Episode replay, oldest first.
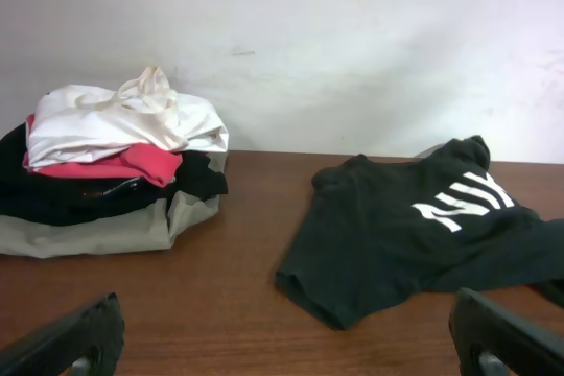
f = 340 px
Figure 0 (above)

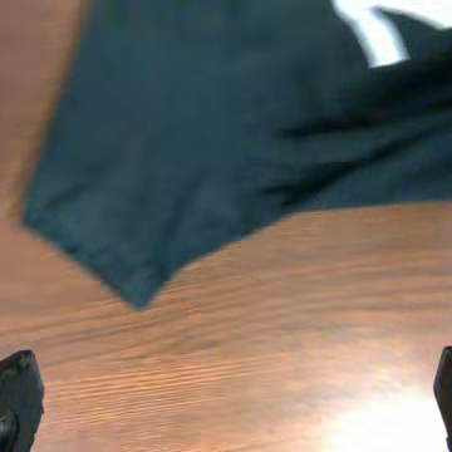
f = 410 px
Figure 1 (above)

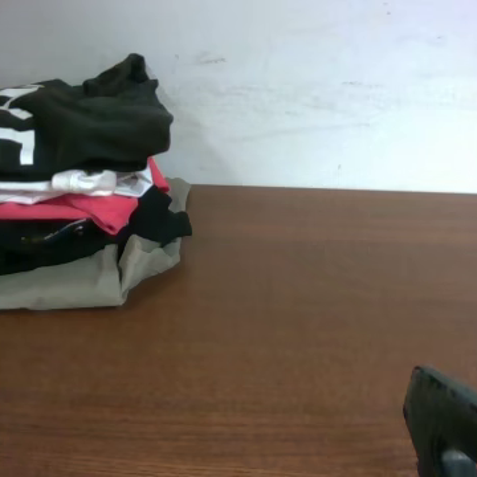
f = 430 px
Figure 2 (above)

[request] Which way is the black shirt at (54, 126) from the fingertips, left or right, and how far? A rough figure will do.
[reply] Roughly 14 centimetres to the left.
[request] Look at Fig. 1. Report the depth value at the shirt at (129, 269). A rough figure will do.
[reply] Depth: 24 centimetres.
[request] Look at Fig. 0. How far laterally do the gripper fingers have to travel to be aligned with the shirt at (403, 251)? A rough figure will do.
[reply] Approximately 13 centimetres to the right.
